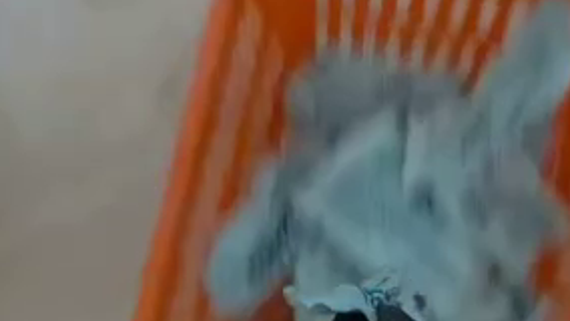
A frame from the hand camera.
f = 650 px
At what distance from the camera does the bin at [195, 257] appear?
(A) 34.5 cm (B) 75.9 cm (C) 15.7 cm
C
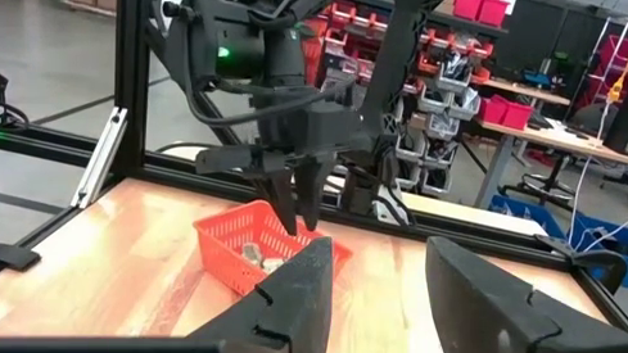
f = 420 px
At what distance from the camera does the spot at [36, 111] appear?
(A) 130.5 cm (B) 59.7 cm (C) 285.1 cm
C
